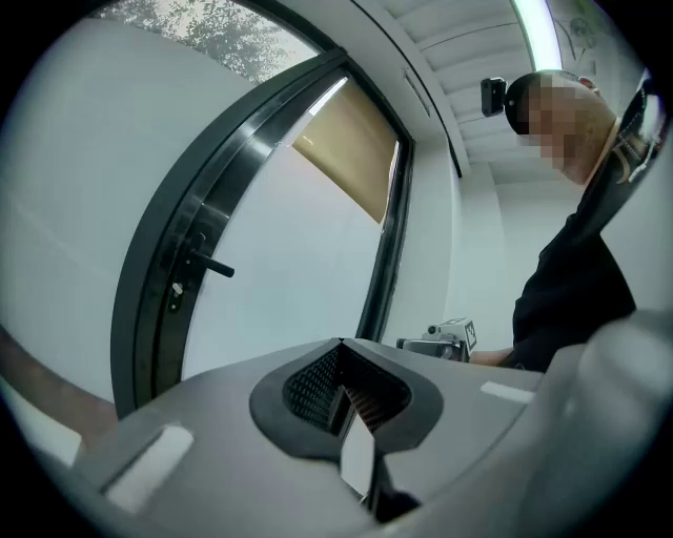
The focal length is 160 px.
- What is the distance between the camera and point 209,213 in inches?
- 13.3 inches.
- distance from camera to the handle @ 213,267 in inches?
- 13.2 inches.
- Point 443,163 is how far from the camera in inches?
- 38.1 inches.
